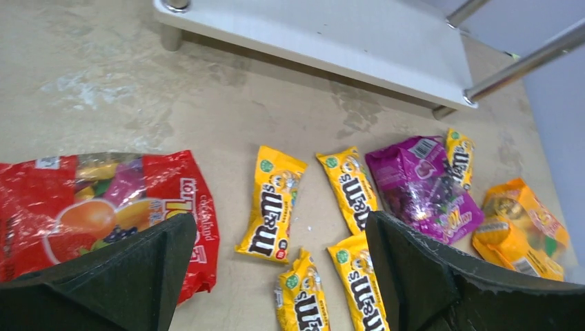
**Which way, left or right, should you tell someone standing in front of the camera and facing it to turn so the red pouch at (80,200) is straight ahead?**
right

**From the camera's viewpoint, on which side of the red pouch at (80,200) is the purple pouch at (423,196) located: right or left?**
right

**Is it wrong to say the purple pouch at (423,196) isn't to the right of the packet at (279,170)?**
yes

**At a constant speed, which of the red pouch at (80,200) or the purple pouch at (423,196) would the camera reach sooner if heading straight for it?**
the red pouch

